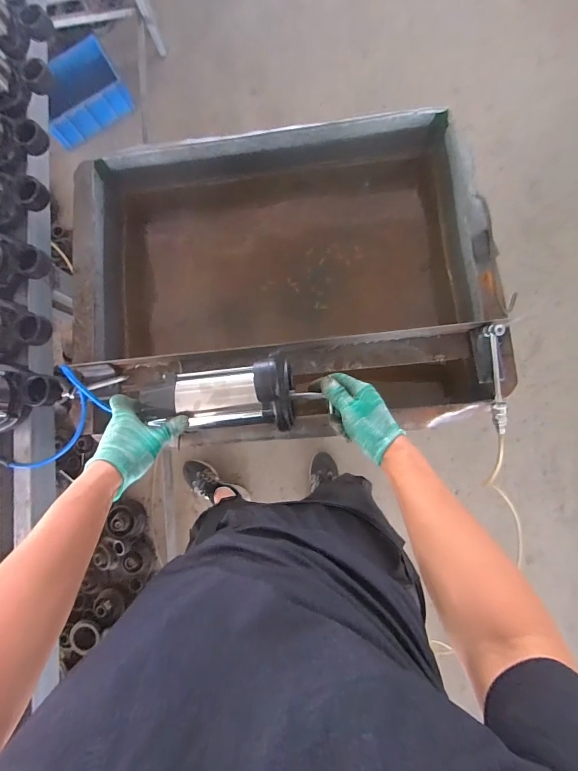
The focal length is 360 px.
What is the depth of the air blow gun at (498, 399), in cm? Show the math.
Edges: (497, 323), (498, 435)
True size: about 17.8 cm
Apparent size = sqrt((498 - 497)^2 + (435 - 323)^2) = 112 px
Depth = focal length * true size / apparent size = 360 * 17.8 / 112 = 57.2 cm
